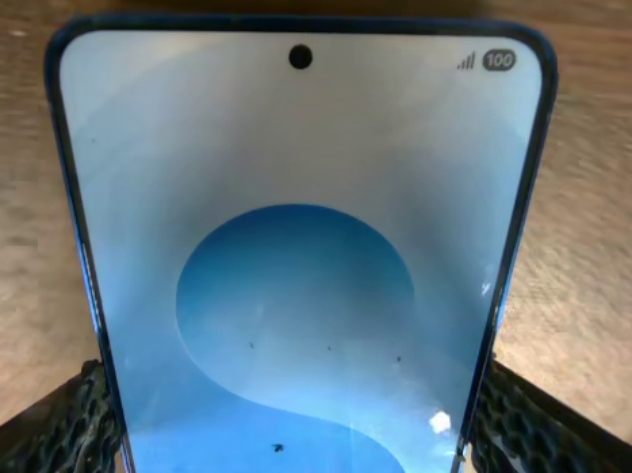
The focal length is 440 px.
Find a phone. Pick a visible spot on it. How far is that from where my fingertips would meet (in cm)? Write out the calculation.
Where the fingertips would meet: pixel (294, 386), depth ≈ 9.5 cm
Phone: pixel (299, 153), depth ≈ 6.5 cm
Forward = object depth − fingertip depth = 6.5 − 9.5 = -3.0 cm
Right of the fingertips ≈ 0.1 cm
Down from the fingertips ≈ -4.5 cm
Straight-line distance = √(forward² + right² + down²) = √((-3.0)² + 0.1² + (-4.5)²) = 5.4 cm
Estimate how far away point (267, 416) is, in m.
0.086
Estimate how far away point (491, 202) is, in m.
0.069
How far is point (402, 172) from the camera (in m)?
0.067
